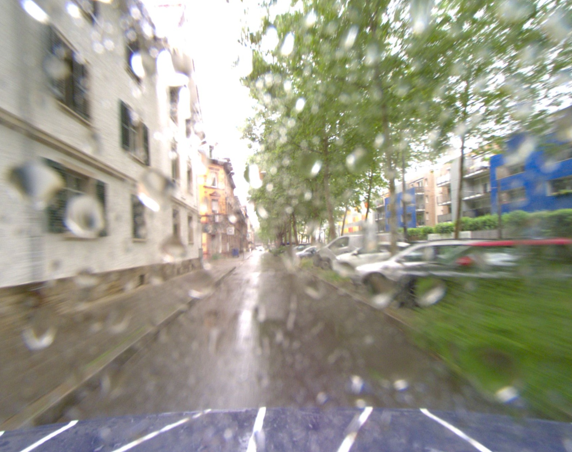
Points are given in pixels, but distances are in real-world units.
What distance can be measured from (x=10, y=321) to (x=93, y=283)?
2.71 meters

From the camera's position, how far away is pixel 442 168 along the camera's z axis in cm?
4981

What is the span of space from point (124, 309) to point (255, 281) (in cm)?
739

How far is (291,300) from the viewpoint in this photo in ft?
27.3

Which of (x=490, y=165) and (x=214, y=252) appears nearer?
(x=214, y=252)

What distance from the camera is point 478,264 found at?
515 cm

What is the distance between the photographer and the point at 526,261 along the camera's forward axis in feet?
16.1

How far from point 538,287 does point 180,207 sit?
14.7 m

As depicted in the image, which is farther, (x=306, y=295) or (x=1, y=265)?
(x=306, y=295)

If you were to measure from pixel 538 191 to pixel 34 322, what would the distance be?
3864cm

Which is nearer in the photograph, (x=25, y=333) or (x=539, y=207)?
(x=25, y=333)

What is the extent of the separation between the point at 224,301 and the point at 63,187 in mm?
5198

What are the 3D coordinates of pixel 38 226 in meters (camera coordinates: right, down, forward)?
(-5.00, 0.02, 5.96)

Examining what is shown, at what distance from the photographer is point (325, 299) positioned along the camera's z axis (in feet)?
27.2

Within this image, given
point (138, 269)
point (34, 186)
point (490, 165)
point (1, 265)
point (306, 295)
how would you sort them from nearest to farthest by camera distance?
point (1, 265) → point (34, 186) → point (306, 295) → point (138, 269) → point (490, 165)

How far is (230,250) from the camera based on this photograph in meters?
37.6

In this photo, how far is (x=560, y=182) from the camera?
30773 mm

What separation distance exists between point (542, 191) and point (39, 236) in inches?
1497

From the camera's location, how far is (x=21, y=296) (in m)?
5.23

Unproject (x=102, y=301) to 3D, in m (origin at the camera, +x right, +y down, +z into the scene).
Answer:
(-5.03, 2.04, 8.01)

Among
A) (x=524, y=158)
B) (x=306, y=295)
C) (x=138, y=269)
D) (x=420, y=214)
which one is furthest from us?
(x=420, y=214)

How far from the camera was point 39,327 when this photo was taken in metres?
5.50

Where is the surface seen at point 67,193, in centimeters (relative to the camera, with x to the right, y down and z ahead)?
(-529, -76, 722)
